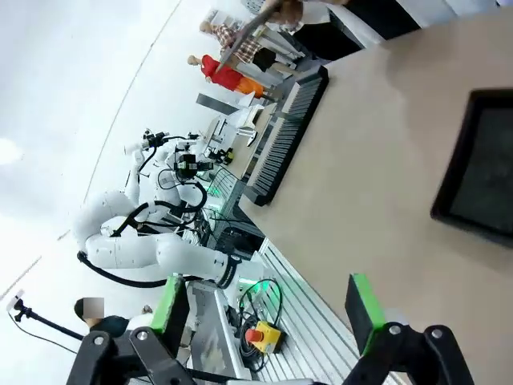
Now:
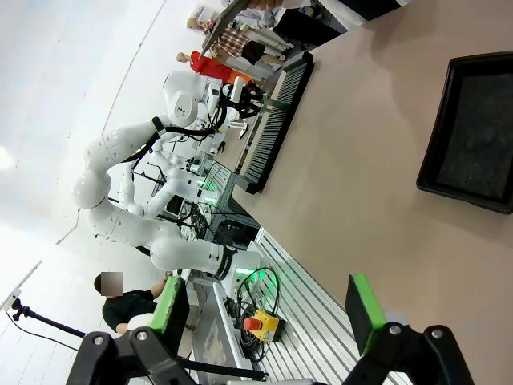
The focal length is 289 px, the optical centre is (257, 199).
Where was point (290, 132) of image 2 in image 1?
[301, 146]
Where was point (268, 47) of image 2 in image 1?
[280, 55]
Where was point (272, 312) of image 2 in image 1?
[273, 324]
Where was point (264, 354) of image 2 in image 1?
[263, 365]
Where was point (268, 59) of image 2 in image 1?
[278, 67]
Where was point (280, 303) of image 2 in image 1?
[283, 315]
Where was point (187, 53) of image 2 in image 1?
[199, 56]
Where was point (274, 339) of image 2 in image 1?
[275, 351]
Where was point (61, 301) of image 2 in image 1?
[59, 297]
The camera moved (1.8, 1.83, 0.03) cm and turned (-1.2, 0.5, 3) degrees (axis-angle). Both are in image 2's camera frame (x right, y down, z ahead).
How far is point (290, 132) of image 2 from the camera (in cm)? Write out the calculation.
Same point in image 1: (301, 146)
Lens distortion: small
Corrected for the turn = (301, 146) rotated by (1.2, -0.5, -3) degrees = (296, 138)
Parallax in x = 296 - 290 = 6 px, too small to triangulate
Depth by eye ~ 83.3 cm
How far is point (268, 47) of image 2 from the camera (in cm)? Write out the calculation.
Same point in image 1: (280, 55)
Lens distortion: too large to triangulate
Depth by eye ~ 455.0 cm
